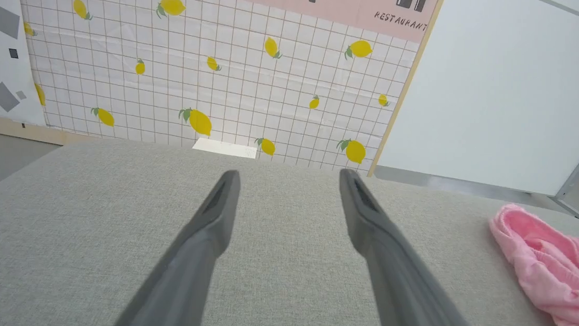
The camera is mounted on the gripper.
point column 68, row 297 depth	7 inches.
closest between point column 426, row 226 and point column 237, row 87	Point column 426, row 226.
more remote of point column 557, row 194 and point column 546, row 287	Point column 557, row 194.
point column 351, row 7 z-depth	31 inches.
measured distance point column 68, row 297 to point column 546, row 287	18 inches.
distance from camera to point column 227, row 27	31 inches.
